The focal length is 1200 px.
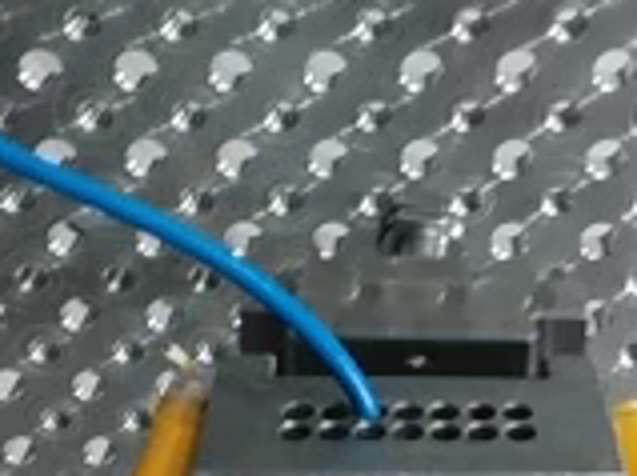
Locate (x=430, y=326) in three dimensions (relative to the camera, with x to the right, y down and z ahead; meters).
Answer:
(0.013, 0.010, 0.140)

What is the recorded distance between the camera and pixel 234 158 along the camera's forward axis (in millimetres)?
266

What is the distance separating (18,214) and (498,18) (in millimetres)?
116

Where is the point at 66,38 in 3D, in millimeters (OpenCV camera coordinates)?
(-52, -42, 256)

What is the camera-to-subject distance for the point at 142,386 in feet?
0.971

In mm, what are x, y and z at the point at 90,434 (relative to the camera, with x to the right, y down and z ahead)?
(-57, 49, 304)

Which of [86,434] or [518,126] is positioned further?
[86,434]

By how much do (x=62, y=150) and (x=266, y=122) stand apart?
0.045 meters

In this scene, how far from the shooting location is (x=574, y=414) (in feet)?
0.404

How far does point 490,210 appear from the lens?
0.266 meters

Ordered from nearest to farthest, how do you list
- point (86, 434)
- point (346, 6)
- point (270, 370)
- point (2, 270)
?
point (270, 370) → point (346, 6) → point (2, 270) → point (86, 434)

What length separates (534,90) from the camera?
0.826 ft

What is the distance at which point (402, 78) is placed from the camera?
0.254 m

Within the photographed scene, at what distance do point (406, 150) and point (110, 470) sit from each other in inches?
4.58

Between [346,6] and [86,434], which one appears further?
[86,434]

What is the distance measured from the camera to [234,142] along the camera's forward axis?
26.4 cm

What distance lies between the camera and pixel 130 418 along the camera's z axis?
0.302m

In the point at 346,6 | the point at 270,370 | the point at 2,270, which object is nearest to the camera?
the point at 270,370

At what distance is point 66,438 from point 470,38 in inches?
5.64

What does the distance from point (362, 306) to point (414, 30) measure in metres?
0.117

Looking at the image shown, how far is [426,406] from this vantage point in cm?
12.5

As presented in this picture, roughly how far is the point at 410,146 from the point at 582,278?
0.167ft

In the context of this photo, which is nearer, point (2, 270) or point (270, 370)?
point (270, 370)
